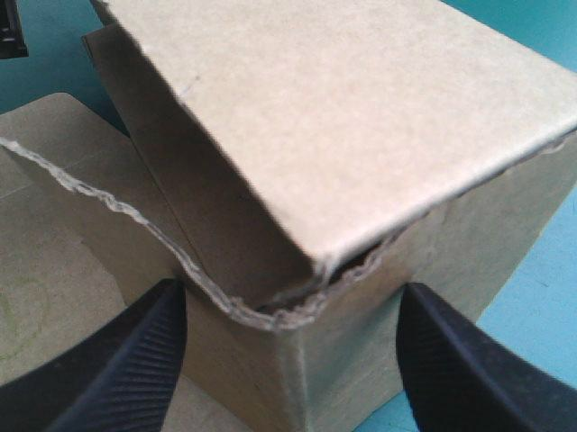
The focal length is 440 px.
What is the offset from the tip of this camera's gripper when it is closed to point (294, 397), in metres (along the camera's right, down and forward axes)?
(0.001, 0.026, 0.007)

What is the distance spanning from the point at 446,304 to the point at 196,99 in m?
0.080

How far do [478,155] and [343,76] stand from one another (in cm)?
4.2

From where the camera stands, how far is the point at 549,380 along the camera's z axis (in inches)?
3.00

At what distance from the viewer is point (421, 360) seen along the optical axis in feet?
0.337

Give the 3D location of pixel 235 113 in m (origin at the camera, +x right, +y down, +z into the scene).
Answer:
(-0.013, -0.021, 0.113)

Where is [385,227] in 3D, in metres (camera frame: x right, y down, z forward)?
(0.020, 0.007, 0.093)

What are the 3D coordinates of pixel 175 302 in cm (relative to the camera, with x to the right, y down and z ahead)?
(-2.7, 2.6, 10.9)

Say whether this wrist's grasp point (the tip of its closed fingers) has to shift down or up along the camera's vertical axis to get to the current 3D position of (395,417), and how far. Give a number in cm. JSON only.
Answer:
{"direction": "down", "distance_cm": 8.2}

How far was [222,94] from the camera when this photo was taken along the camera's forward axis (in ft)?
0.389

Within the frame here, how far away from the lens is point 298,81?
0.122 metres

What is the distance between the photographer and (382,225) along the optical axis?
3.63 inches

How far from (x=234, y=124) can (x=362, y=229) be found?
4.3 centimetres

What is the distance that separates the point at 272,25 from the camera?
5.53 inches

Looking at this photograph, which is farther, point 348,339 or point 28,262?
point 28,262

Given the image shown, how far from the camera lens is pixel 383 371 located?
177mm

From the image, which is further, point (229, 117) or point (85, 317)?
point (85, 317)

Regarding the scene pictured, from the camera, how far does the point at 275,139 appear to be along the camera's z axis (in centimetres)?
10.8

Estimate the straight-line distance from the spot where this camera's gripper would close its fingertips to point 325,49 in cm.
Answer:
7.6

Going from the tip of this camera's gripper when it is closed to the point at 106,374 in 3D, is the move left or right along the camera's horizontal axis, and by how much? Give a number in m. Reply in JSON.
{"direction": "left", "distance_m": 0.031}

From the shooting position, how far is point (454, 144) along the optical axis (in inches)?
4.17

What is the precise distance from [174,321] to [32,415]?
4.8 centimetres

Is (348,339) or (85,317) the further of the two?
(85,317)

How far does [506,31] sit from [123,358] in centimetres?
44.1

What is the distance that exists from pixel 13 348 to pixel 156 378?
21.2cm
